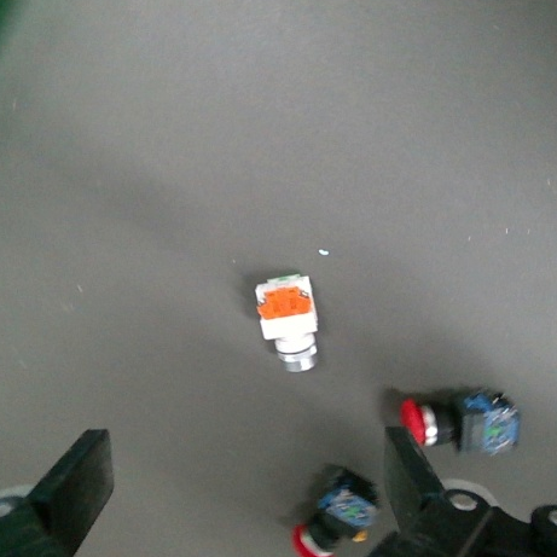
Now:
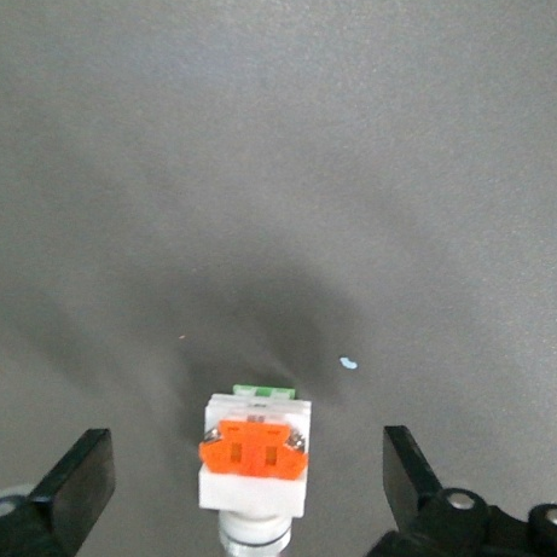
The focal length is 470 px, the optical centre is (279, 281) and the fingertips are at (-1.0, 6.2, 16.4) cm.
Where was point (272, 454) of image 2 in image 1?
[293, 302]
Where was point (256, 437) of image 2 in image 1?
[283, 295]
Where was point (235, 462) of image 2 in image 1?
[276, 311]
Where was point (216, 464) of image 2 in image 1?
[267, 315]
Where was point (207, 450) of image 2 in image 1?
[261, 309]
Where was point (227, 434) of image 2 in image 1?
[269, 298]
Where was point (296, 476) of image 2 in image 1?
[308, 310]
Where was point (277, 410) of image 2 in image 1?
[291, 283]
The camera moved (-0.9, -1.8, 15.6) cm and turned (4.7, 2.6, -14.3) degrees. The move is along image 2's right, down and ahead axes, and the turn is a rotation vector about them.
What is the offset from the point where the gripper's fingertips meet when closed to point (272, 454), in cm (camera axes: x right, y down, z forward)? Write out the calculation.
Match in image 1: (293, 302)
Lens distortion: small
Corrected for the turn = (293, 302) rotated by (-4.7, -2.6, 14.3) degrees = (261, 341)
Parallax in y = 341 − 454 = -113 px
Pixels from centre = 341 − 281 = 60 px
Depth = (focal length × move down − pixels from centre × move ahead) / parallax = (470 × (-1.8) − 60 × 15.6) / (-113) = (-846 − 936) / (-113) = -1782 / (-113) = 15.8 cm
Right of the camera = (x − centre x) × depth / focal length = (272 − 279) × 15.8 / 470 = -0.2 cm
Down from the camera = (y − centre y) × depth / focal length = (454 − 281) × 15.8 / 470 = 5.8 cm
Offset = (right, down, depth) − fingertips = (-0.2, 5.8, 15.8) − (-1.0, 6.2, 16.4) = (0.8, -0.4, -0.6) cm
If I closed now, would that point be between the fingertips? yes
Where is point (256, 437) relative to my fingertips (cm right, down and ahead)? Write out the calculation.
Match in image 1: (283, 295)
Lens distortion: small
Corrected for the turn = (283, 295) rotated by (-4.7, -2.6, 14.3) degrees = (253, 331)
Parallax in y = 331 − 437 = -106 px
Pixels from centre = 331 − 281 = 50 px
Depth = (focal length × move down − pixels from centre × move ahead) / parallax = (470 × (-1.8) − 50 × 15.6) / (-106) = (-846 − 780) / (-106) = -1626 / (-106) = 15.3 cm
Right of the camera = (x − centre x) × depth / focal length = (256 − 279) × 15.3 / 470 = -0.7 cm
Down from the camera = (y − centre y) × depth / focal length = (437 − 281) × 15.3 / 470 = 5.1 cm
Offset = (right, down, depth) − fingertips = (-0.7, 5.1, 15.3) − (-1.0, 6.2, 16.4) = (0.3, -1.1, -1.1) cm
If I closed now, would that point be between the fingertips? maybe
